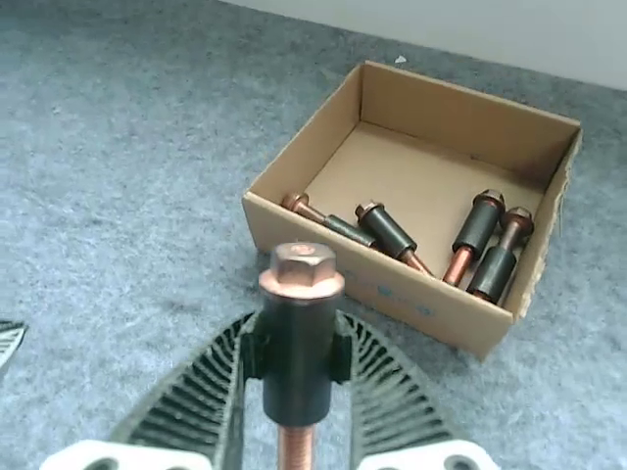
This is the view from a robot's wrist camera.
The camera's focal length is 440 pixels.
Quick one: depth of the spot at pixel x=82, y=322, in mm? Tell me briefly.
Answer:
Approximately 259 mm.
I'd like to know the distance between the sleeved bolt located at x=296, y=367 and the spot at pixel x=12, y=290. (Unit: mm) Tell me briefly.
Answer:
About 252 mm apart.
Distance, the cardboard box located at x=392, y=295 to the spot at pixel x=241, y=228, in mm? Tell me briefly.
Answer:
Approximately 117 mm.
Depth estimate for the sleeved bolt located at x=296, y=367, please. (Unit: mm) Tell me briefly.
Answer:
That's 103 mm.
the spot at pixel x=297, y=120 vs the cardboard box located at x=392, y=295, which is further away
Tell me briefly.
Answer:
It's the spot at pixel x=297, y=120.
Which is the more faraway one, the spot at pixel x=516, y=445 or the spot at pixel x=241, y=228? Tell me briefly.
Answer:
It's the spot at pixel x=241, y=228.
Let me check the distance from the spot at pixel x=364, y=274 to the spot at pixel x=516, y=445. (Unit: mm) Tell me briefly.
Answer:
They're about 108 mm apart.
